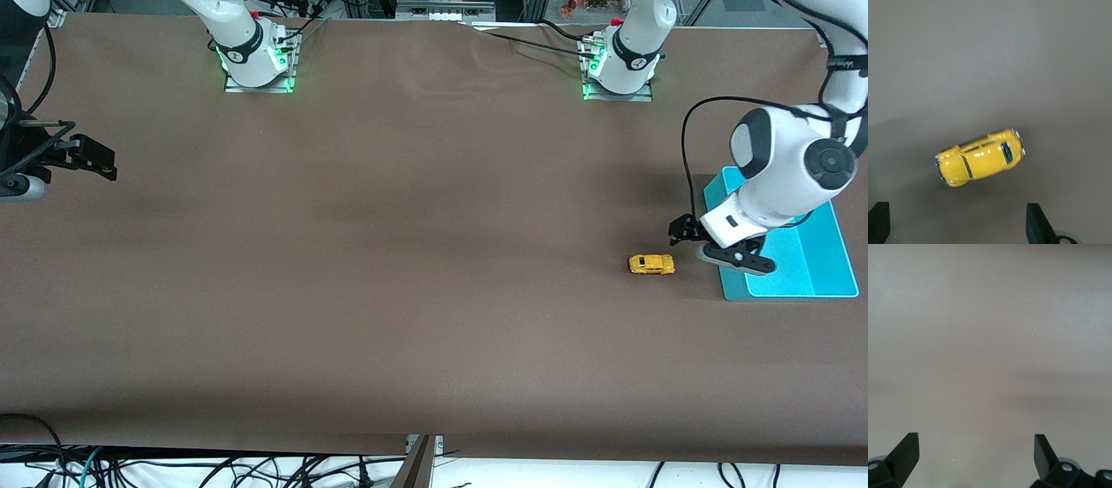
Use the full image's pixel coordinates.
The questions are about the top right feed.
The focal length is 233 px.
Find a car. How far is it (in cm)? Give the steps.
Pixel: (980, 157)
Edges: (939, 172), (1023, 143)
Size in pixels = √((1023 - 939)² + (172 - 143)²) = 89 px
Physical size ≈ 10.8 cm
Distance = focal length · physical size / size in pixels = 233 · 10.8 / 89 = 28.3 cm
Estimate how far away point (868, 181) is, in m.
0.30
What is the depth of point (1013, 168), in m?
0.30
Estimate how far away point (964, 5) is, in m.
0.28
